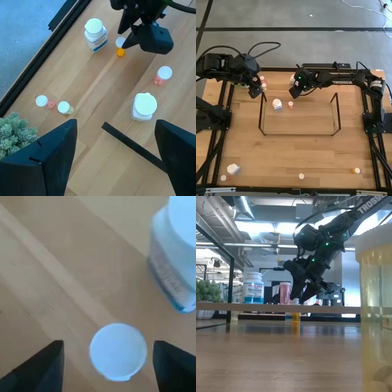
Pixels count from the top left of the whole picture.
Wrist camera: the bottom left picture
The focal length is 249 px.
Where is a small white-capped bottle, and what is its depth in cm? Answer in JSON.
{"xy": [118, 351], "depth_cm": 11.4}
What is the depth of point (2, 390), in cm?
6.6
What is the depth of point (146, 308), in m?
0.179
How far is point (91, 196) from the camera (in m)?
0.207
